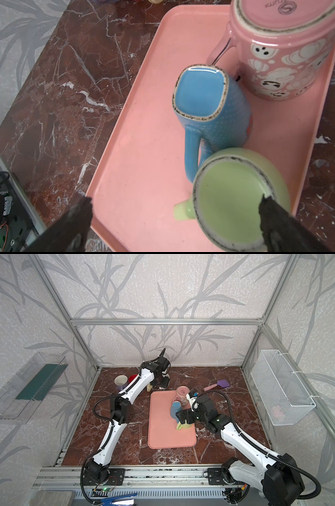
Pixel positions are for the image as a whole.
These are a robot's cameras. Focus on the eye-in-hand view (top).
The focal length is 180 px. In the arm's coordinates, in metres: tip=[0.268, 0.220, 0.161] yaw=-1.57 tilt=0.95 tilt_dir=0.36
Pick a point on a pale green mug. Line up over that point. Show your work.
Pale green mug: pixel (231, 202)
Going straight down, the gripper lands at: (198, 199)
Error right in the image: about 0.023 m
Error up in the image: about -0.001 m
Image right, in the arm's axes = (cos(yaw), sin(yaw)) = (cos(-1.57), sin(-1.57)) = (0.001, -1.000)
Image up, in the arm's axes = (-sin(yaw), cos(yaw)) = (1.000, 0.001)
Move = error right * image right + error up * image up = 0.023 * (0.001, -1.000) + (-0.001) * (1.000, 0.001) = (-0.001, -0.023) m
New position = tip + move = (0.268, 0.220) + (-0.001, -0.023) = (0.267, 0.197) m
Length of the move = sqrt((-0.001)^2 + (-0.023)^2) = 0.023 m
Already lined up (within 0.02 m)? 0.023 >= 0.02, so no
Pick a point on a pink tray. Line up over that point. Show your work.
Pink tray: pixel (146, 164)
Going straight down, the gripper lands at: (198, 199)
Error right in the image: about -0.116 m
Error up in the image: about 0.037 m
Image right, in the arm's axes = (cos(yaw), sin(yaw)) = (cos(-1.57), sin(-1.57)) = (0.001, -1.000)
Image up, in the arm's axes = (-sin(yaw), cos(yaw)) = (1.000, 0.001)
Move = error right * image right + error up * image up = -0.116 * (0.001, -1.000) + 0.037 * (1.000, 0.001) = (0.037, 0.116) m
New position = tip + move = (0.268, 0.220) + (0.037, 0.116) = (0.305, 0.336) m
Length of the move = sqrt(0.037^2 + 0.116^2) = 0.122 m
Already lined up (within 0.02 m)? 0.122 >= 0.02, so no
